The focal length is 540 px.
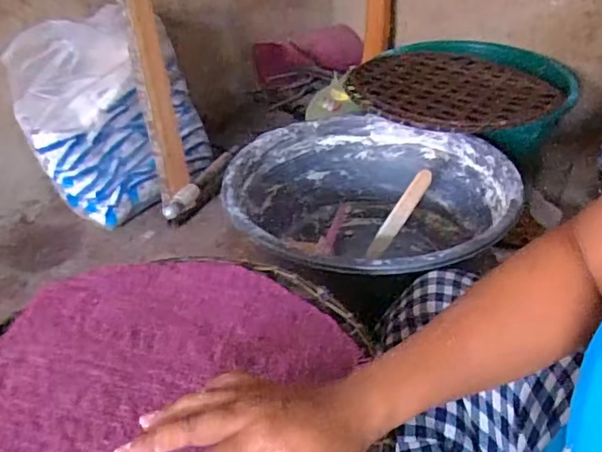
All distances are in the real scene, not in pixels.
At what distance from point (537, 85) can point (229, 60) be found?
0.641 meters

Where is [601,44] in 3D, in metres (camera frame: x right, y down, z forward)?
(0.626, -0.378, 1.064)

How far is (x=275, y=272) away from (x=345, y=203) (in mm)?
456

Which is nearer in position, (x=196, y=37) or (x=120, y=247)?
(x=120, y=247)

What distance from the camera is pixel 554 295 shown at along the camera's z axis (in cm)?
36.1

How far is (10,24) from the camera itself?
890 mm

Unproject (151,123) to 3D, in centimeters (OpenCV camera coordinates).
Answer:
(-23.2, -16.3, 89.9)

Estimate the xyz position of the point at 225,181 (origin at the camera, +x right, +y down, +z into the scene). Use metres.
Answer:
(-0.100, -0.060, 0.762)

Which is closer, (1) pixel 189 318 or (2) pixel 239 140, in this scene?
(1) pixel 189 318

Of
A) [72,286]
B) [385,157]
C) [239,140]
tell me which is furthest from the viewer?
[239,140]

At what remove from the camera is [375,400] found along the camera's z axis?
1.109ft

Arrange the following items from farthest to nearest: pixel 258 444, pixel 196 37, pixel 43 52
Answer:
1. pixel 196 37
2. pixel 43 52
3. pixel 258 444

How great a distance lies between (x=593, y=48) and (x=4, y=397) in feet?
3.834

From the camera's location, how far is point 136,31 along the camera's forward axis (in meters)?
0.820

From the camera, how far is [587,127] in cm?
114.4

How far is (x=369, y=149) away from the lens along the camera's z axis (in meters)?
0.949

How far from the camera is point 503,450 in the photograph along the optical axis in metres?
0.442

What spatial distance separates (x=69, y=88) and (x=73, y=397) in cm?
58.9

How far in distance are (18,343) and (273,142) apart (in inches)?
20.06

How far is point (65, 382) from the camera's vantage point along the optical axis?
446mm

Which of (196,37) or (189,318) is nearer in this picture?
(189,318)

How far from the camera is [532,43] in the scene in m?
1.154

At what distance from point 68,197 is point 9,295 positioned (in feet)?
0.637
